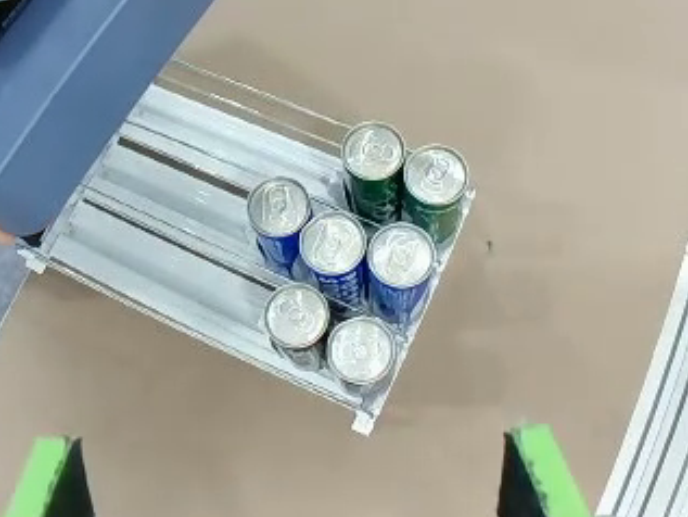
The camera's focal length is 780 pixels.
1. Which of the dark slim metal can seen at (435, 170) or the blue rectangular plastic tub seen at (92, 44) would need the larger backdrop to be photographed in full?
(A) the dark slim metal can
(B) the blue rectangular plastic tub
(B) the blue rectangular plastic tub
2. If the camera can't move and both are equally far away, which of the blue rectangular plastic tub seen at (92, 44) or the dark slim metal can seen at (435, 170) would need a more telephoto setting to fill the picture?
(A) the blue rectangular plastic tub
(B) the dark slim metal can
(B) the dark slim metal can
